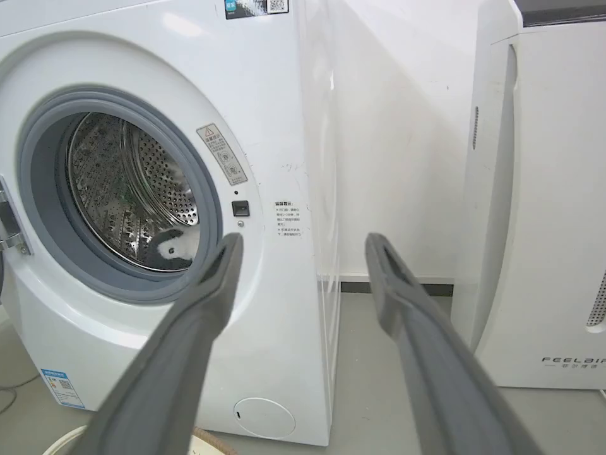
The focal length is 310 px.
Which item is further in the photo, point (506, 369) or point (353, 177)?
point (353, 177)

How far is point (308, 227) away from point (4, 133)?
47.7 centimetres

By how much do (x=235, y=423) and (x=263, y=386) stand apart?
134 millimetres

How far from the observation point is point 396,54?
75.1cm

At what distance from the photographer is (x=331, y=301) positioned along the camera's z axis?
61.2 cm

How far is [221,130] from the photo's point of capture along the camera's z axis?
0.38 m

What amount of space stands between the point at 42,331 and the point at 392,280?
28.77 inches

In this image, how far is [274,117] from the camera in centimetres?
34.5

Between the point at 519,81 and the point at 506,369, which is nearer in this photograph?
the point at 519,81

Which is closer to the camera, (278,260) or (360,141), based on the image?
(278,260)

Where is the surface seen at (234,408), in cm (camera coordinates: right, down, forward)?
(-12.4, 32.8, 55.9)

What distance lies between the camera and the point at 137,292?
0.52 m

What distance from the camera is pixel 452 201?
85.1cm

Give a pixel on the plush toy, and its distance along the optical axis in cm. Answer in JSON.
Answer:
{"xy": [172, 247], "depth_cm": 66.5}

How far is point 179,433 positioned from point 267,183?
331mm

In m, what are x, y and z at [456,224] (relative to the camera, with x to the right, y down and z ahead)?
(0.429, -0.010, 0.874)

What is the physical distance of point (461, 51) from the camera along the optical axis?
72.3cm

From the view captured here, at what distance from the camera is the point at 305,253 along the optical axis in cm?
40.5
